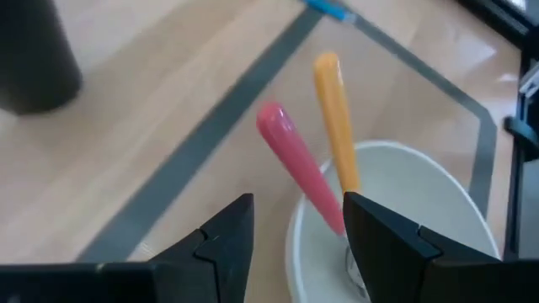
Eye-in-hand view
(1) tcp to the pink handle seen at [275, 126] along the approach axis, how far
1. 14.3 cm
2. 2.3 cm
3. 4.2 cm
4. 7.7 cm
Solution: 2
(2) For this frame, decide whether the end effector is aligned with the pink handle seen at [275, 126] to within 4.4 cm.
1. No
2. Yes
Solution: 2
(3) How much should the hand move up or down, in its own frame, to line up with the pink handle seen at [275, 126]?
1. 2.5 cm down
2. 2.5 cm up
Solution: 2
